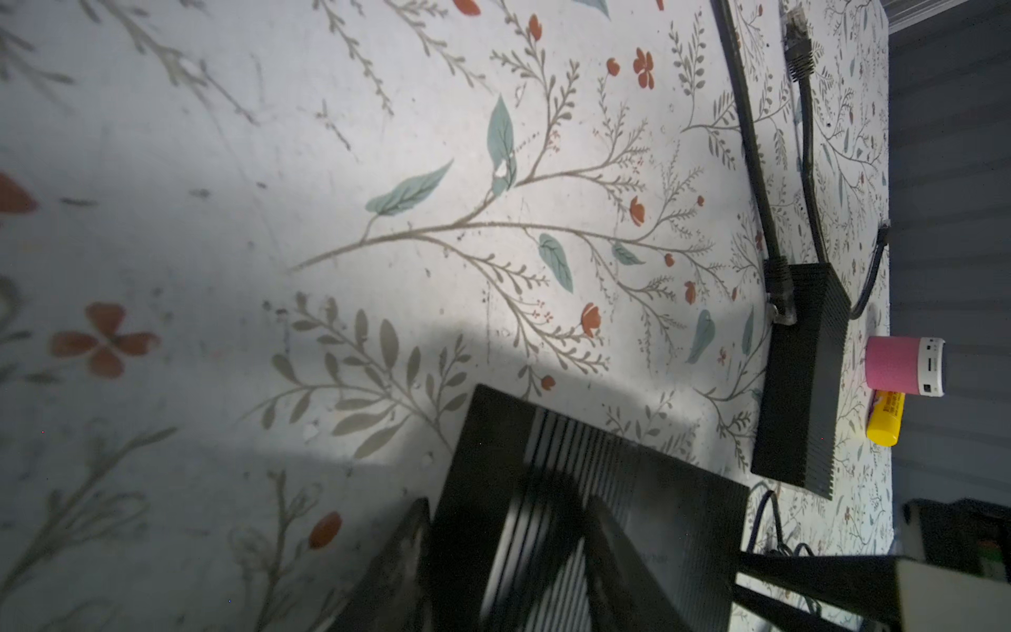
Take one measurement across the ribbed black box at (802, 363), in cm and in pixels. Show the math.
True size ≈ 13.7 cm
Opposite edges: (791, 484), (812, 264)
Apparent size = √((812 − 791)² + (484 − 264)²) = 221 px
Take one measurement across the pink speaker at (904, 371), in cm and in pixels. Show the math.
True size ≈ 5.9 cm
Opposite edges: (904, 392), (905, 337)
Apparent size = √((905 − 904)² + (392 − 337)²) = 55 px
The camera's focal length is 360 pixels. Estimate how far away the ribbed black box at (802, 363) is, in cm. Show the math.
Depth = focal length × true size ÷ apparent size = 360 × 13.7 ÷ 221 = 22.3 cm
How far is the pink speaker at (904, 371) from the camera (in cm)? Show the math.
Depth = focal length × true size ÷ apparent size = 360 × 5.9 ÷ 55 = 38.6 cm
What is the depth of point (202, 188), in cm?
7.1
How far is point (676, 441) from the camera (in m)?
0.18
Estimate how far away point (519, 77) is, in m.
0.12
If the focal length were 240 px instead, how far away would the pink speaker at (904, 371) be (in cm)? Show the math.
Depth = focal length × true size ÷ apparent size = 240 × 5.9 ÷ 55 = 25.7 cm
